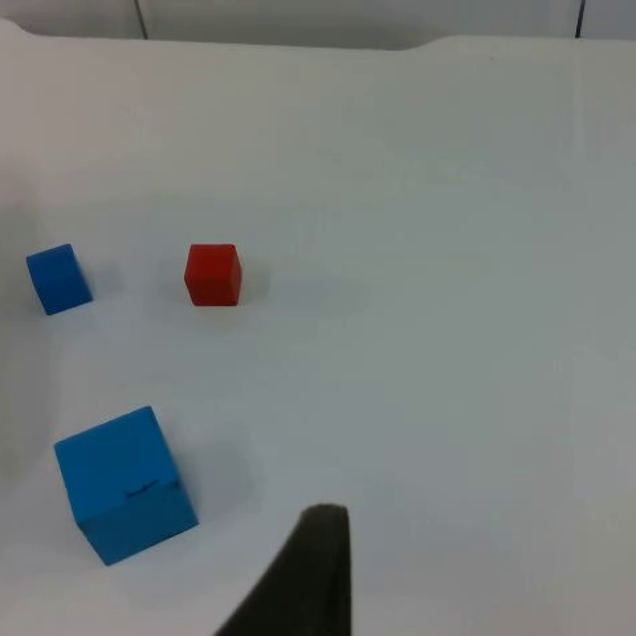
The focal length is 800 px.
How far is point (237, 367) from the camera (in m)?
0.49
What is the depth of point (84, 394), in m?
0.48
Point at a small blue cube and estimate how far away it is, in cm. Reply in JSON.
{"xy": [57, 278], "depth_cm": 50.6}
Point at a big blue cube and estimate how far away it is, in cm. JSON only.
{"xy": [125, 484], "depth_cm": 38.5}
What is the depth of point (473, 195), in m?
0.59
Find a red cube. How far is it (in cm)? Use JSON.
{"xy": [211, 273], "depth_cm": 50.3}
